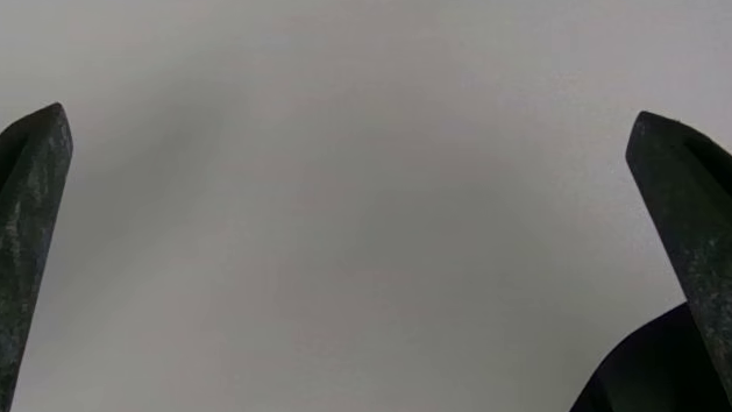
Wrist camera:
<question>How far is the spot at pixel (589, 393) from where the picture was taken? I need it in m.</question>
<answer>0.395 metres.</answer>
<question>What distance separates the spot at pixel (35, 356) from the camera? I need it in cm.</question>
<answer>21.4 centimetres.</answer>
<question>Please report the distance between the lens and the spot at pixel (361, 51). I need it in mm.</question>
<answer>228 millimetres.</answer>
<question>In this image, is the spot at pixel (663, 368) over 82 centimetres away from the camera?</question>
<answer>Nope.</answer>
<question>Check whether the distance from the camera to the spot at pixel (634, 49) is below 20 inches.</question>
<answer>Yep.</answer>
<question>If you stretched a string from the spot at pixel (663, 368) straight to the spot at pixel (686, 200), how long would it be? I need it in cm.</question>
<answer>32.4 centimetres.</answer>
